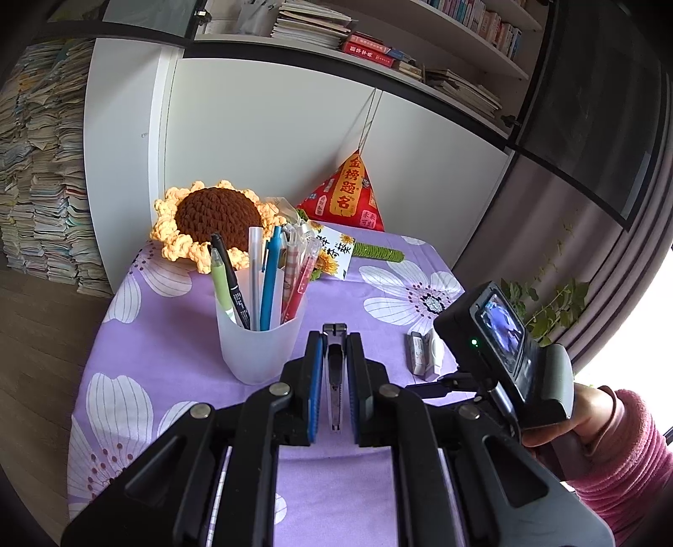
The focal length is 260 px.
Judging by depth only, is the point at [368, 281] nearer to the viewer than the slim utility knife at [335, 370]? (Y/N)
N
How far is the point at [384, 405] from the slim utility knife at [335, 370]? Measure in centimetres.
around 4 cm
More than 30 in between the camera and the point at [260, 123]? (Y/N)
N
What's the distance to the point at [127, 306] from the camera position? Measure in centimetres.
around 23 cm
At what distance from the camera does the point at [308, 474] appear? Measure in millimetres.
around 174 mm
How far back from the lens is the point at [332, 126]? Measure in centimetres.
around 57 cm
